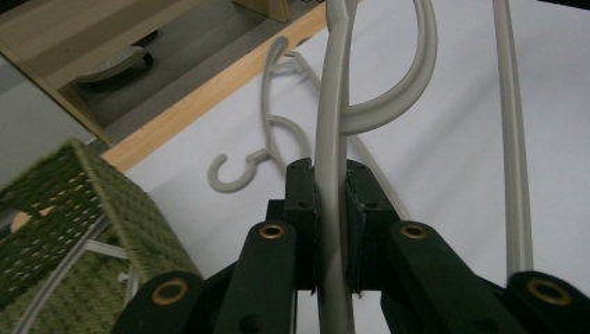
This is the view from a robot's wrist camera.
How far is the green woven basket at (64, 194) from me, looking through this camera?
0.321 m
